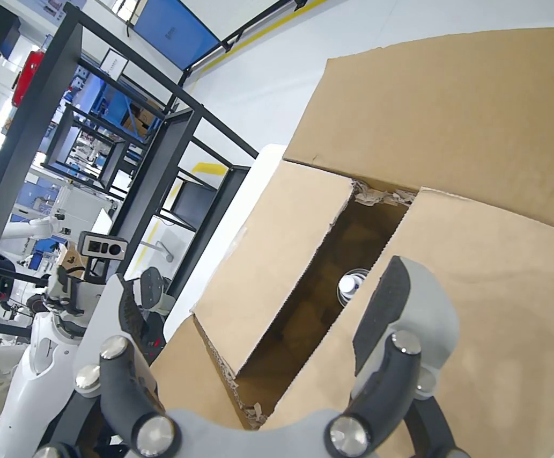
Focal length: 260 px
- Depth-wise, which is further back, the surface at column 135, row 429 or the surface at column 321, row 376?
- the surface at column 321, row 376
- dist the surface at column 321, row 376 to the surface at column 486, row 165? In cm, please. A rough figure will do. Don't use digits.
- seventeen centimetres
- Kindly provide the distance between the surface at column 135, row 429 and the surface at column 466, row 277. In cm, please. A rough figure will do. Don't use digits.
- seventeen centimetres
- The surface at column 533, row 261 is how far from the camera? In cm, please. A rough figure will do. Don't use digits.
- thirteen centimetres
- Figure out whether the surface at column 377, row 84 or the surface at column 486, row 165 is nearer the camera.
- the surface at column 486, row 165
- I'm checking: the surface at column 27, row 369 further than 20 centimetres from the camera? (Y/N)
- Y
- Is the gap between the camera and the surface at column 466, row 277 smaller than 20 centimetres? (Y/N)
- Y
